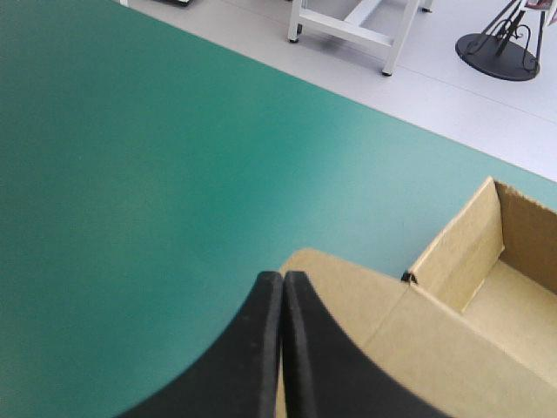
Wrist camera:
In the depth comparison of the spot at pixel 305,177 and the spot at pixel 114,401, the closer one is the spot at pixel 114,401.
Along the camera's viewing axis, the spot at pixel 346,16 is 249.0 centimeters out.
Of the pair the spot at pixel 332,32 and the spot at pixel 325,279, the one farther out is the spot at pixel 332,32.
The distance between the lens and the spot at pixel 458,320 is 35.2 centimeters.
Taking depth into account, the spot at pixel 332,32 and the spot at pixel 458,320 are 209.6 centimeters apart.
